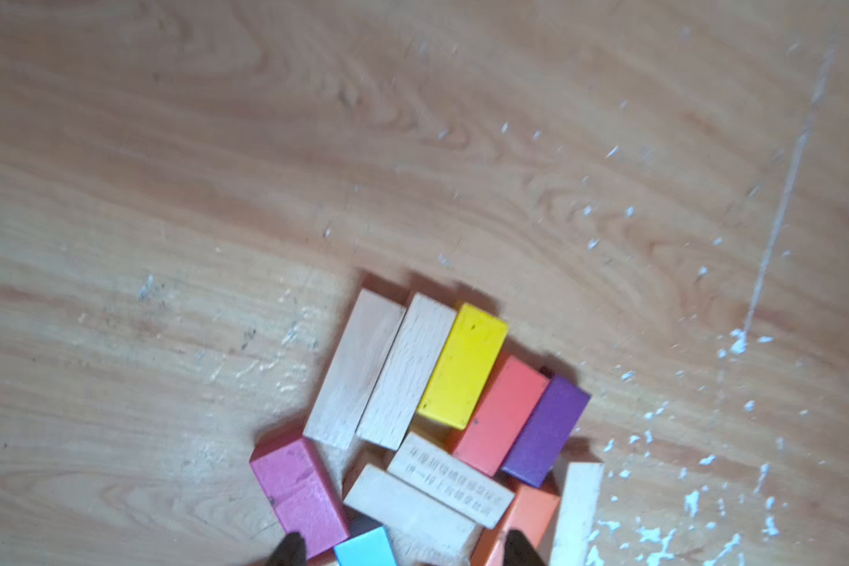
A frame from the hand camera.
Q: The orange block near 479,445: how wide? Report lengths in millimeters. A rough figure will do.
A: 29 mm
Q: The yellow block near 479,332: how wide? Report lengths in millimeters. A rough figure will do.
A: 28 mm
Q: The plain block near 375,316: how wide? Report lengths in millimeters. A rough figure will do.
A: 25 mm
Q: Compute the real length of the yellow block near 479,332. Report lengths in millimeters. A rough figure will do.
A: 59 mm
